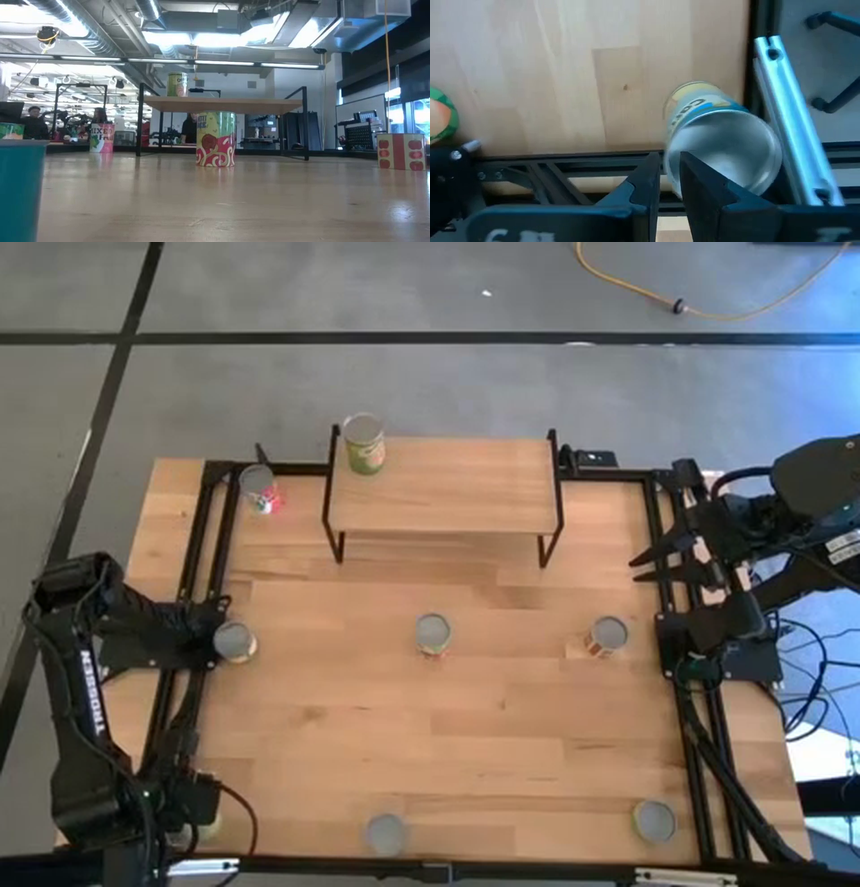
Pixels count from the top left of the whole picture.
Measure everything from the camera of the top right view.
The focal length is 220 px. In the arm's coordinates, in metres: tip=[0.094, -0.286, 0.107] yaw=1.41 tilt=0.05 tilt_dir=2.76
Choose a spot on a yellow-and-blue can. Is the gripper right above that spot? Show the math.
Yellow-and-blue can: at (719, 134)
Where the gripper would land: (664, 148)
Offset right in the image ≈ 0.030 m
Offset up in the image ≈ 0.008 m
Image right, in the arm's axes = (cos(yaw), sin(yaw)) = (cos(1.41), sin(1.41)) = (0.160, 0.987)
Image up, in the arm's axes = (-sin(yaw), cos(yaw)) = (-0.987, 0.160)
Move = offset right · image right + offset up · image up = 0.030 · (0.160, 0.987) + 0.008 · (-0.987, 0.160) = (-0.003, 0.031) m
Goal = tip + move = (0.094, -0.286) + (-0.003, 0.031) = (0.091, -0.255) m
Length of the move = √((-0.003)² + 0.031²) = 0.031 m
Lined up (within 0.02 m)? 0.031 ≥ 0.02, so no
